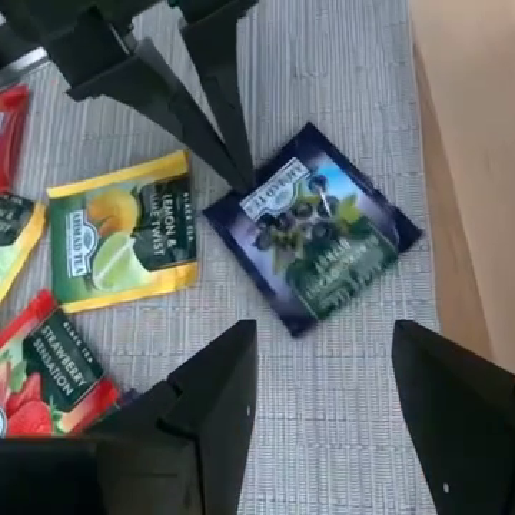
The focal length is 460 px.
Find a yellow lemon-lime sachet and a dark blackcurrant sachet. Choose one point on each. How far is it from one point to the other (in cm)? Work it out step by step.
Yellow lemon-lime sachet: at (119, 213), depth: about 22.2 cm
Dark blackcurrant sachet: at (316, 233), depth: about 19.9 cm
Offset across the image: about 9.4 cm
Depth offset = 22.2 - 19.9 = 2.3 cm
Total distance = sqrt(offset across the image^2 + depth offset^2) = sqrt(9.4^2 + 2.3^2) = 9.7 cm
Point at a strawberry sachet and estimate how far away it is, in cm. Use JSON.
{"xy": [33, 391], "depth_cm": 20.8}
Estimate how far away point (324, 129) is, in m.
0.212
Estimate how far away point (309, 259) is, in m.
0.197
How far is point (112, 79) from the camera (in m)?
0.159
